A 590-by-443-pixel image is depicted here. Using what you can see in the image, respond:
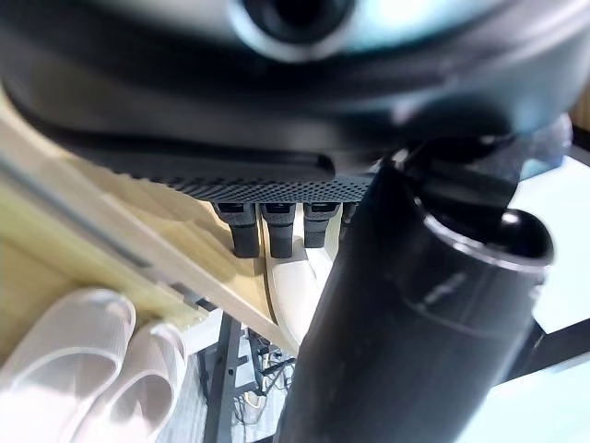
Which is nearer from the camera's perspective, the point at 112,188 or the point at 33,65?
the point at 33,65

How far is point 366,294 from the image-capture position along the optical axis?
0.195 ft

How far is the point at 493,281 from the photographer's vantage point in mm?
48

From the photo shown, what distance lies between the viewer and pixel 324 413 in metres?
0.073

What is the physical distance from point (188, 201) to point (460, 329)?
145 mm

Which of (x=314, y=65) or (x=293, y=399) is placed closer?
(x=314, y=65)

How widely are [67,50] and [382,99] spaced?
50mm

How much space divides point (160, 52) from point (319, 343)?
6.8 centimetres

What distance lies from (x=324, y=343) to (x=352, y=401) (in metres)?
0.014

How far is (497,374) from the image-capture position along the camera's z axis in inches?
2.40

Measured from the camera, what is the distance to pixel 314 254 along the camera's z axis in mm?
180

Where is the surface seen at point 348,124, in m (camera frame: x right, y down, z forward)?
(0.008, -0.021, 0.053)

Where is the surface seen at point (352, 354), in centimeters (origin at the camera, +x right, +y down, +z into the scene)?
(1.0, 2.7, 6.4)

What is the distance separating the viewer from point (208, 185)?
0.261 feet

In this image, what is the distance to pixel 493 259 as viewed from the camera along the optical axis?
0.047 metres

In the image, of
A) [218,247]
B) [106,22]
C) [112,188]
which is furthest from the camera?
[218,247]

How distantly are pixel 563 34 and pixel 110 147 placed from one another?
0.081 meters

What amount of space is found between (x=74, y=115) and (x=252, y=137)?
3.3cm

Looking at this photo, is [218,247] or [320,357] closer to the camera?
[320,357]

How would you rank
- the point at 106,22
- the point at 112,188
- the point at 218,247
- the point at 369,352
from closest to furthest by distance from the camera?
the point at 106,22
the point at 369,352
the point at 112,188
the point at 218,247

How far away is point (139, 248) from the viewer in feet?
0.397

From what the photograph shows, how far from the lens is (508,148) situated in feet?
0.182

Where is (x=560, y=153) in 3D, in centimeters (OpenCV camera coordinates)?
(5.6, -1.8, 6.1)
